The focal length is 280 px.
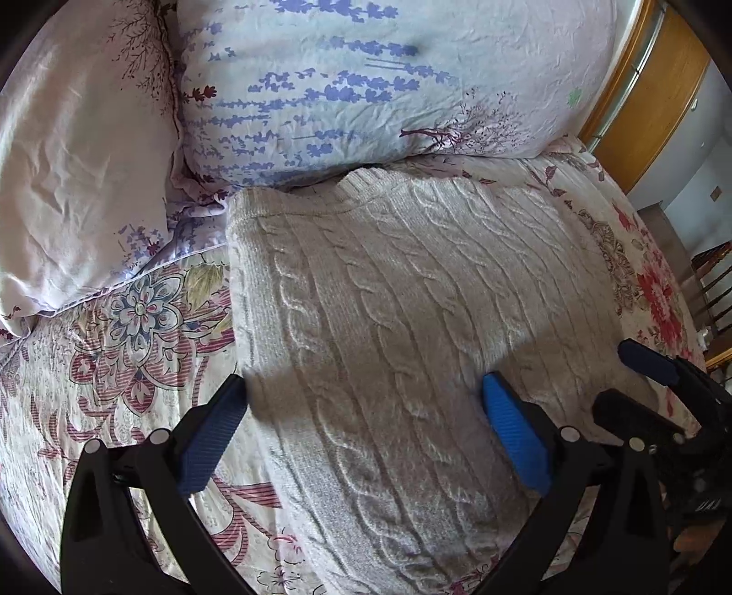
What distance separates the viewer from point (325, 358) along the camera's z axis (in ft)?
0.325

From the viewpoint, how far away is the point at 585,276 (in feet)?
0.417

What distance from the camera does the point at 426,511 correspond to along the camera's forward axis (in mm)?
75

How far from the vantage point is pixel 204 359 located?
145mm

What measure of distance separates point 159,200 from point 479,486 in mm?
220

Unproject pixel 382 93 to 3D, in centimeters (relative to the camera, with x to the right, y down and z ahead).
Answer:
(1.1, -12.2, 13.4)

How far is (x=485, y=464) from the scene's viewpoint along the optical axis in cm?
8.5

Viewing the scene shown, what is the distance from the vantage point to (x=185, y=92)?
11.1cm

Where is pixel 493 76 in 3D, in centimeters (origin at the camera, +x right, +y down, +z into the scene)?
(8.7, -14.8, 12.8)

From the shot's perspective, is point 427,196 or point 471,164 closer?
point 427,196

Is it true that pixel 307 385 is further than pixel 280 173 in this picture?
No

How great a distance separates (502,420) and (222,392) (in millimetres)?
103

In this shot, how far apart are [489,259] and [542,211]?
0.074 m

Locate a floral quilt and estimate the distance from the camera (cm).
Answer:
(137, 330), 14.6 cm

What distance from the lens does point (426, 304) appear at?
115 millimetres

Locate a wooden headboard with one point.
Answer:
[650, 92]

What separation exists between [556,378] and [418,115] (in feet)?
0.573

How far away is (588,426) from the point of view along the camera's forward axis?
0.087 m

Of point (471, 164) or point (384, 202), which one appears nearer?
point (384, 202)
